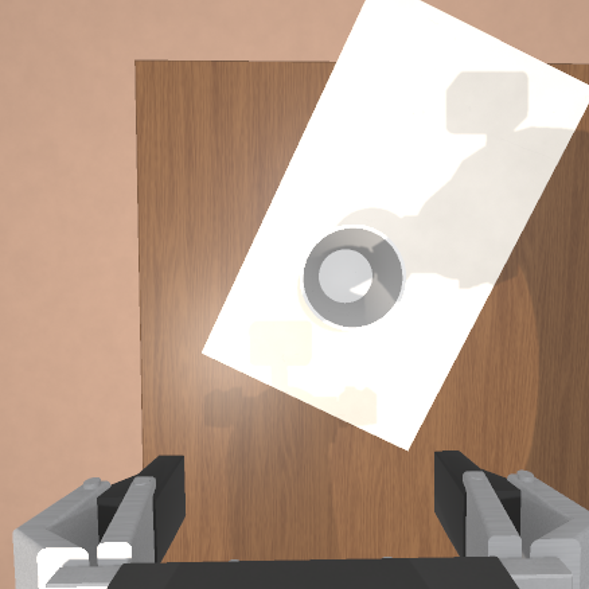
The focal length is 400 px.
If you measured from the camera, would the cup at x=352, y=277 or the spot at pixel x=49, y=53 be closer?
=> The cup at x=352, y=277
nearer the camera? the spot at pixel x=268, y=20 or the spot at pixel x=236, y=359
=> The spot at pixel x=236, y=359
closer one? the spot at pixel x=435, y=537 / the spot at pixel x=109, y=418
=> The spot at pixel x=435, y=537
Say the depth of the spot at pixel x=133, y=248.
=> About 1.152m
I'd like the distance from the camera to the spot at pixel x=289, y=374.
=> About 0.426m
